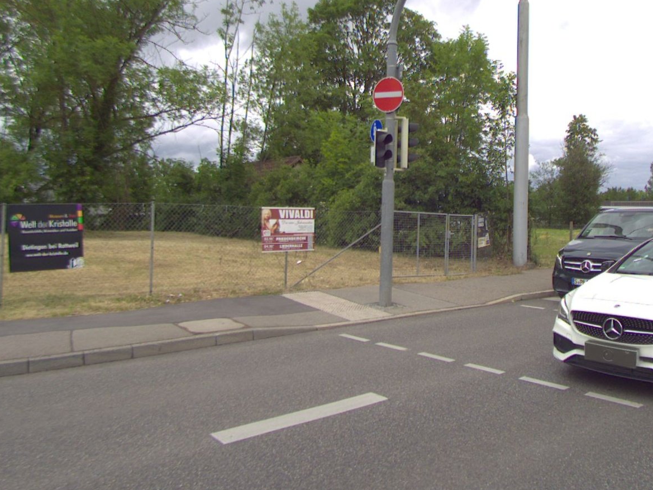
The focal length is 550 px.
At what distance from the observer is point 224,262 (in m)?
14.5

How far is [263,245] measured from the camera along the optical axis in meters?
10.8

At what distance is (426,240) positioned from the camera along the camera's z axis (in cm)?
1609

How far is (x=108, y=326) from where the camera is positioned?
24.6 feet

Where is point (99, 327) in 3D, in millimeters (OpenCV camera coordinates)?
(-2869, 1006, 7476)

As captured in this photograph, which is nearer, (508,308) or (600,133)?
(508,308)

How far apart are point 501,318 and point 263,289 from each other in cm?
440

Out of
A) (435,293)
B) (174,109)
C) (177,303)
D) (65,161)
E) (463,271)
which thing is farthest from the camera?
(174,109)

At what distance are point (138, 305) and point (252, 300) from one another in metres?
1.77

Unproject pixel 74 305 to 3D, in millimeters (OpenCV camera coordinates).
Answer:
(-3832, 884, 8975)

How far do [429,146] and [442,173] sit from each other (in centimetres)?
163

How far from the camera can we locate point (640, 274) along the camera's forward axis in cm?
551

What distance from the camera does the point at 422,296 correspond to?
413 inches

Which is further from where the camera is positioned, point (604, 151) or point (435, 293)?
point (604, 151)

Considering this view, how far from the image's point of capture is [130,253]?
16094 mm

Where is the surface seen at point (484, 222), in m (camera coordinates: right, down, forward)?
(4.32, -0.60, 14.75)

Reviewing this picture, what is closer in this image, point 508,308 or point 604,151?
point 508,308

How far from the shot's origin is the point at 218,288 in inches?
412

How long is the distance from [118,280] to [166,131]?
540 inches

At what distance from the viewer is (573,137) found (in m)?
72.0

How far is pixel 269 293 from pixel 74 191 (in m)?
16.1

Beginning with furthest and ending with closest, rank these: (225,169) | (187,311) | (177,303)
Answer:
(225,169), (177,303), (187,311)

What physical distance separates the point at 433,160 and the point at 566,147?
192ft
